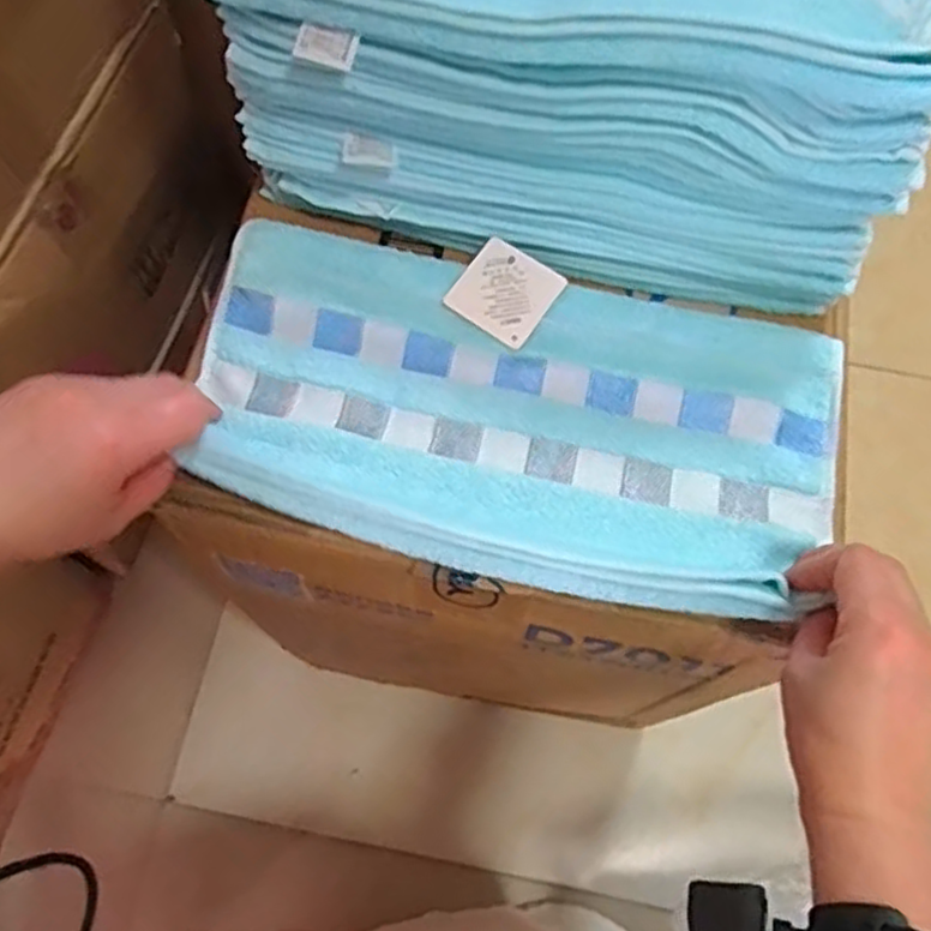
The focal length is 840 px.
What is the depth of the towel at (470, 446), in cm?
42.6
